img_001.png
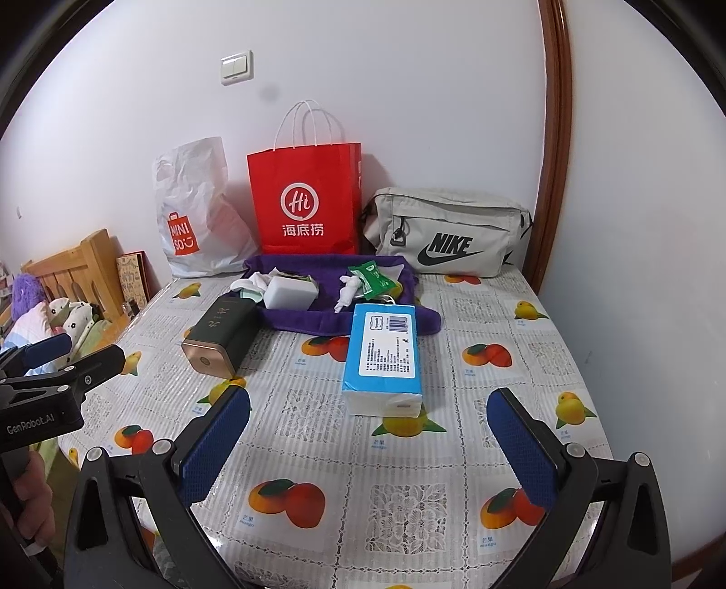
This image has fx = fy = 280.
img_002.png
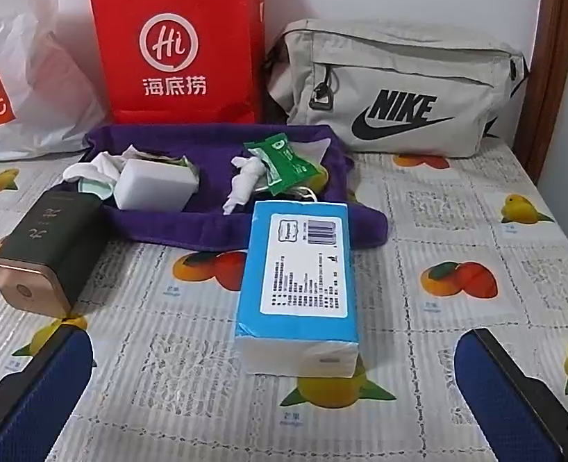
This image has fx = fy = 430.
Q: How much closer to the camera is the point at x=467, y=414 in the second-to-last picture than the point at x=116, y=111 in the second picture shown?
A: 11.2 inches.
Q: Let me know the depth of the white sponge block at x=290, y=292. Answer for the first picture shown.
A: 17.1 inches.
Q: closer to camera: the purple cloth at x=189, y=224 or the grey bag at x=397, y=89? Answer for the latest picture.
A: The purple cloth.
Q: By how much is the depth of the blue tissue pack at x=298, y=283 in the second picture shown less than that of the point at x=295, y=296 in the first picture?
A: 4.7 inches.
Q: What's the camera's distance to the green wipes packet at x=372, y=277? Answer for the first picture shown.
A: 19.1 inches.
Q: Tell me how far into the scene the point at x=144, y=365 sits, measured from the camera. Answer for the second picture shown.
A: 13.0 inches.
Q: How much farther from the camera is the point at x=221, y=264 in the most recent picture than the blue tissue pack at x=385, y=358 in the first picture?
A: 3.9 inches.
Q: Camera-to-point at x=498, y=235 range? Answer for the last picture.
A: 17.9 inches.
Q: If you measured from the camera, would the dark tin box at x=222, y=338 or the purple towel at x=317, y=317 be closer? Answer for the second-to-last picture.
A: The dark tin box.
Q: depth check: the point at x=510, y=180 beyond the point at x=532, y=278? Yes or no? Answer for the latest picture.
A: Yes.
